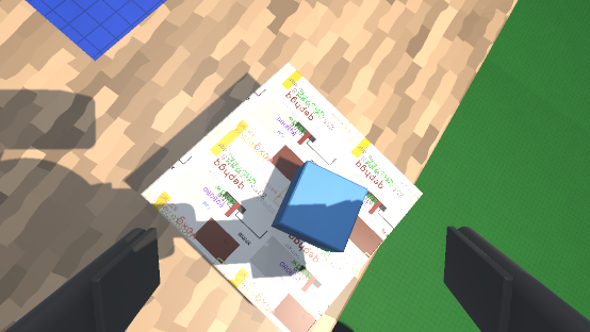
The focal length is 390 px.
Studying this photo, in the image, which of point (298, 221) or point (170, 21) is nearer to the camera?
point (298, 221)

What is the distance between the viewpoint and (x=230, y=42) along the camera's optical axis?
0.28 m

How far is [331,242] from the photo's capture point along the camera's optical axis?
167mm

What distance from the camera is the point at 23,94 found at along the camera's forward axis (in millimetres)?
251

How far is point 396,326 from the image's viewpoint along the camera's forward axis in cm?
91.8

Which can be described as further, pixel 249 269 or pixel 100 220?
pixel 100 220

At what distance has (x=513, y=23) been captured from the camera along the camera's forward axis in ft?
3.78

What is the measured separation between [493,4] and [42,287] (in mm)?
396

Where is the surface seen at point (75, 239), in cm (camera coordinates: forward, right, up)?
(24.1, -13.4, -4.5)

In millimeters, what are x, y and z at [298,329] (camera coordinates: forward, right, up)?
(188, 2, -78)

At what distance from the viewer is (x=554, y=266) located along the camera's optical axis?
102.1 cm

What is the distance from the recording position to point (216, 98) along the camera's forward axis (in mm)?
273

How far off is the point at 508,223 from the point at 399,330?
1.334 feet

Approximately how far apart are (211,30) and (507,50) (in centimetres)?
111.2

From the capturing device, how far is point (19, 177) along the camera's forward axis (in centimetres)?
24.2

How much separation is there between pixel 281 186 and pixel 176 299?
0.11 meters

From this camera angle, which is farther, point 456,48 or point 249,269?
point 456,48

